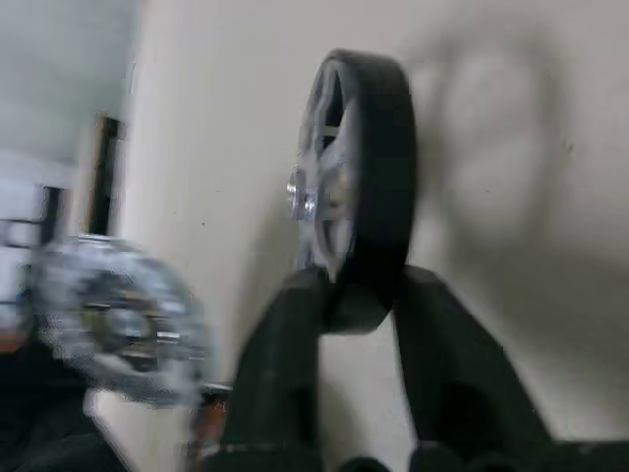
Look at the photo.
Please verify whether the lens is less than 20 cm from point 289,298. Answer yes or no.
yes
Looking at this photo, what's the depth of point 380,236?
about 7.7 cm
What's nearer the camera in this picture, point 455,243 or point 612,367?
point 612,367
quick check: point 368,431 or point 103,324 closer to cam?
point 368,431
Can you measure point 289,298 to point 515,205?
about 6.4 cm
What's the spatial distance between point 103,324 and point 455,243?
about 15.9 cm
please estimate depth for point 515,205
about 10.0 cm
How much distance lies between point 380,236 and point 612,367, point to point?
about 5.9 cm
